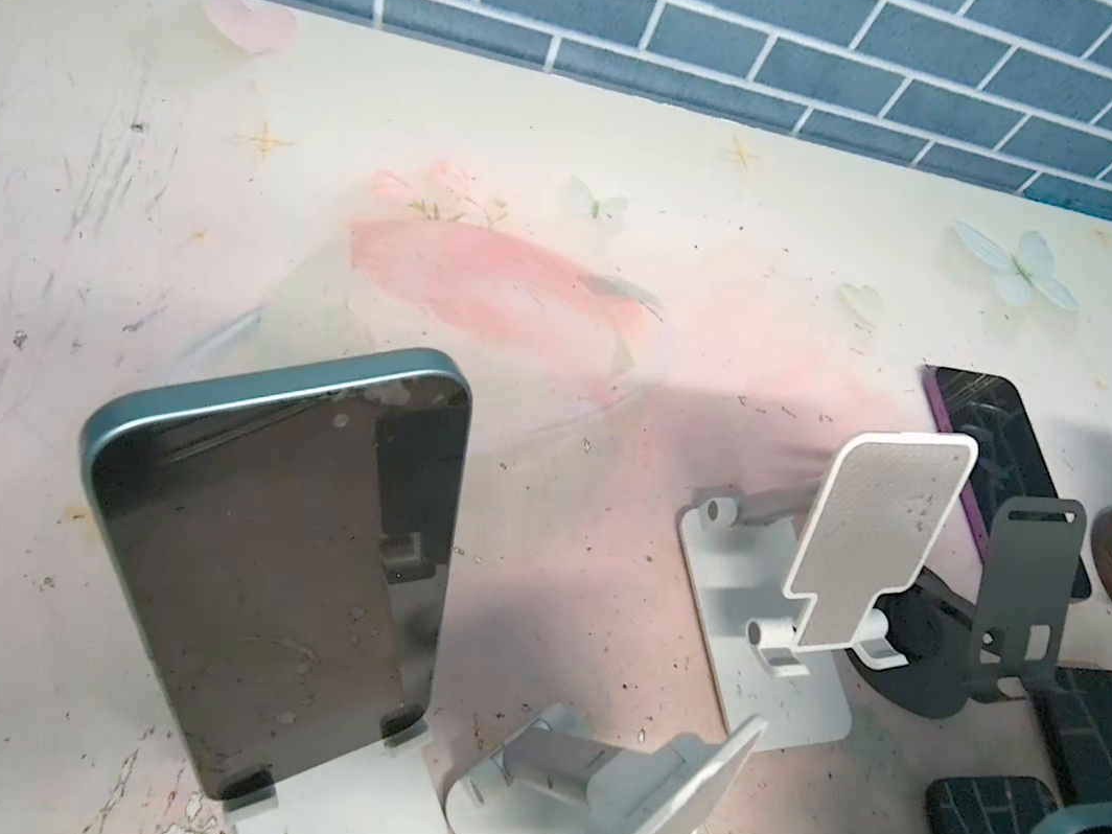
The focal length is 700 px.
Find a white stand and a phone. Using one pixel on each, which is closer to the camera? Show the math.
White stand: pixel (345, 830), depth ≈ 24.8 cm
Phone: pixel (275, 486), depth ≈ 13.8 cm
Depths: 13.8 < 24.8
Closer: phone
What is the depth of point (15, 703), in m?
0.243
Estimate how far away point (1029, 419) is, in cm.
49.1
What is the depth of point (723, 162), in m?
0.510
